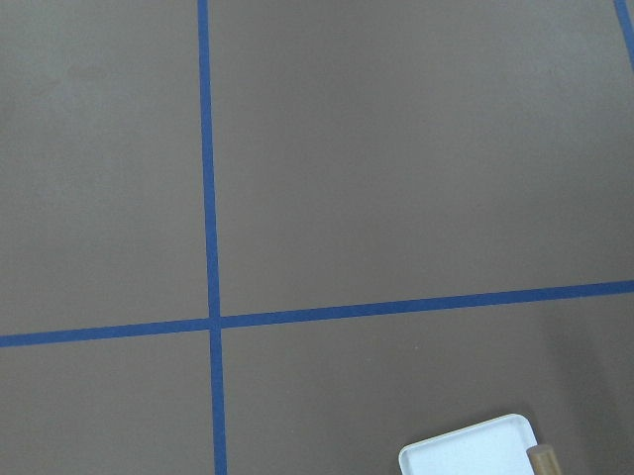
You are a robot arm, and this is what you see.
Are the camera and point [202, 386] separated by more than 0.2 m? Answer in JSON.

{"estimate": true}

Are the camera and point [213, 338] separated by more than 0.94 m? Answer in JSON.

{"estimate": false}

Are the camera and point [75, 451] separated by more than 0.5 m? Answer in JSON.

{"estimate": false}

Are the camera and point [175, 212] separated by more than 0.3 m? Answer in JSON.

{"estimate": true}

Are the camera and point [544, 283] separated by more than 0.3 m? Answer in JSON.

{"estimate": true}

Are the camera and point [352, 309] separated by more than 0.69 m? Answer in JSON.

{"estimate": false}

